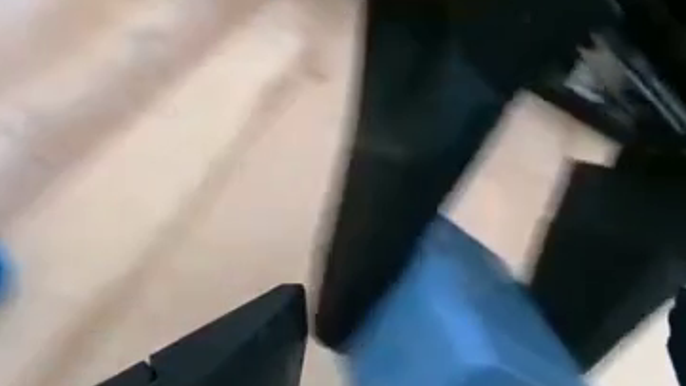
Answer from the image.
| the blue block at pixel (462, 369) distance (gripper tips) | 0.019 metres |
